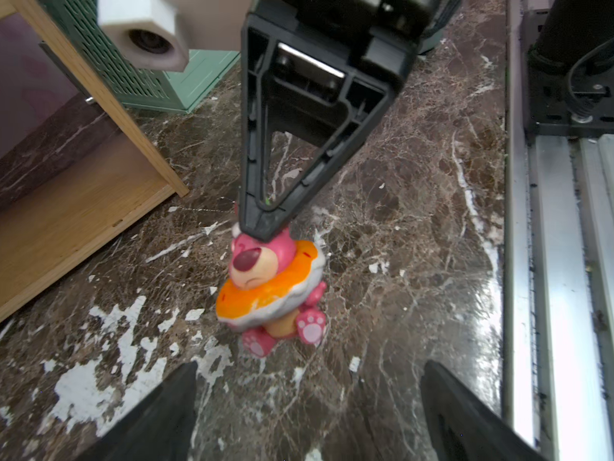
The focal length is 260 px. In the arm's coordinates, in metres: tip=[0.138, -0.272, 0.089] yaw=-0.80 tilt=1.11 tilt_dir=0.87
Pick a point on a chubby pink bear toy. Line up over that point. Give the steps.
Chubby pink bear toy: at (271, 292)
Going straight down, the gripper lands at: (332, 398)
Error right in the image: about -0.013 m
Error up in the image: about 0.027 m
Image right, in the arm's axes = (cos(yaw), sin(yaw)) = (cos(-0.80), sin(-0.80)) = (0.697, -0.717)
Image up, in the arm's axes = (-sin(yaw), cos(yaw)) = (0.717, 0.697)
Move = error right * image right + error up * image up = -0.013 * (0.697, -0.717) + 0.027 * (0.717, 0.697) = (0.010, 0.028) m
New position = tip + move = (0.138, -0.272) + (0.010, 0.028) = (0.148, -0.244) m
Length of the move = sqrt(0.010^2 + 0.028^2) = 0.030 m
Lined up already (within 0.02 m)? 0.030 >= 0.02, so no
